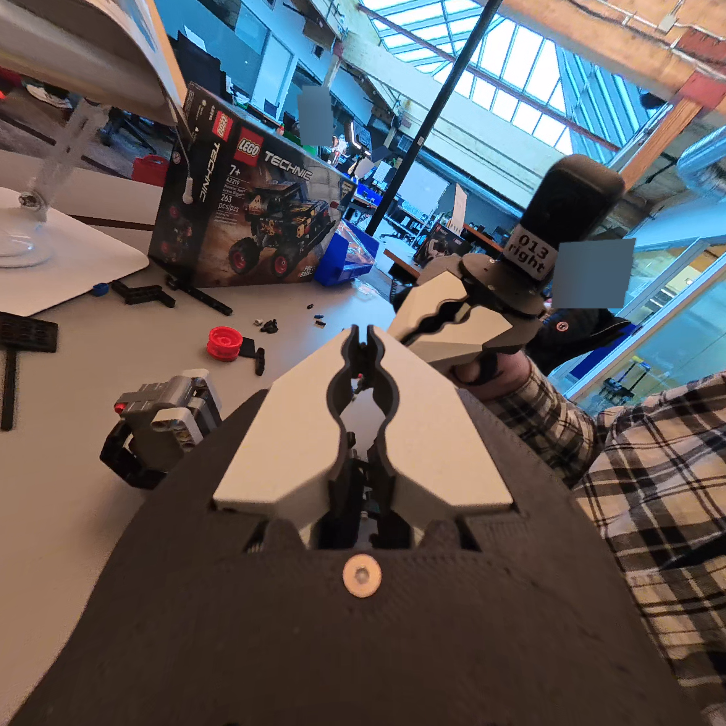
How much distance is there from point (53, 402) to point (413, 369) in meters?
0.239

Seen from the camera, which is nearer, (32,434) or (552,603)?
(552,603)

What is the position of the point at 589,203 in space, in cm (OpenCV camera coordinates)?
(13.6, -9.6, 18.4)

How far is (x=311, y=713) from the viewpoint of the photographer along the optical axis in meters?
0.037

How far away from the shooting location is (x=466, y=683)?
3.9 centimetres

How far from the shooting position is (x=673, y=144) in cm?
351.4

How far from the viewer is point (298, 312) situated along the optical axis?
0.478m

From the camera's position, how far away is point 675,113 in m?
2.821

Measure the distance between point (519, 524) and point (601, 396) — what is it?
475.7 centimetres

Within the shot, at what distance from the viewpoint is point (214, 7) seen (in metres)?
4.812

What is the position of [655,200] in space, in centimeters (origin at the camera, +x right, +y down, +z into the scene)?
(463.9, -257.8, 485.1)

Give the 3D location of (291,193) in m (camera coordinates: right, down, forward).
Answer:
(-0.094, -0.224, 0.404)

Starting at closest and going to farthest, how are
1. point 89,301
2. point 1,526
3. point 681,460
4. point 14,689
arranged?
point 14,689 → point 1,526 → point 681,460 → point 89,301

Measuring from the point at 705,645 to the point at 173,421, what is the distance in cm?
30.8

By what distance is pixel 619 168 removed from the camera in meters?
3.739

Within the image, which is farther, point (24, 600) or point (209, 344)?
point (209, 344)

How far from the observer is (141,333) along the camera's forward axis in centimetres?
28.2

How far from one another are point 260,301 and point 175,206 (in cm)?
14.5

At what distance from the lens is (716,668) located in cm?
16.3

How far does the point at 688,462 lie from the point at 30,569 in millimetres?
429

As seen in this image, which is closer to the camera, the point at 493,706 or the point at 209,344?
the point at 493,706

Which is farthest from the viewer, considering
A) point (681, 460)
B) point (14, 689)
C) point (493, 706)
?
point (681, 460)

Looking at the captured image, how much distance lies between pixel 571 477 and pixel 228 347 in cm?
38.4
